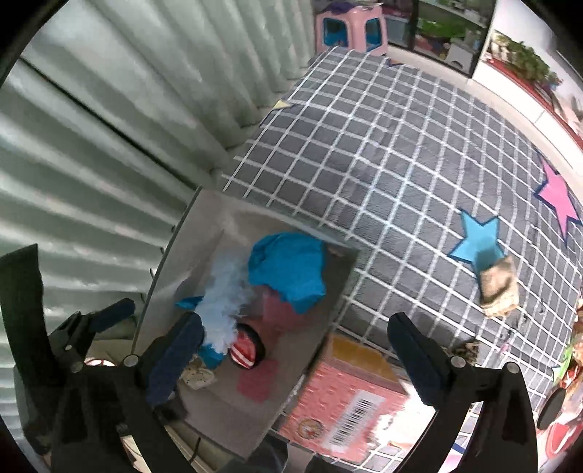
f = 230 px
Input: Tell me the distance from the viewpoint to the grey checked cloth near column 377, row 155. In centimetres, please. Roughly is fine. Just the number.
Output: 32
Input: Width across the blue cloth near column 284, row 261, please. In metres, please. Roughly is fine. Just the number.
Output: 0.07
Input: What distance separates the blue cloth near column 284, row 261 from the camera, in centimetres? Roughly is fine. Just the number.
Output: 20
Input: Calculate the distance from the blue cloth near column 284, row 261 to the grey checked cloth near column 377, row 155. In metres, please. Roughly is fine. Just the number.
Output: 0.24
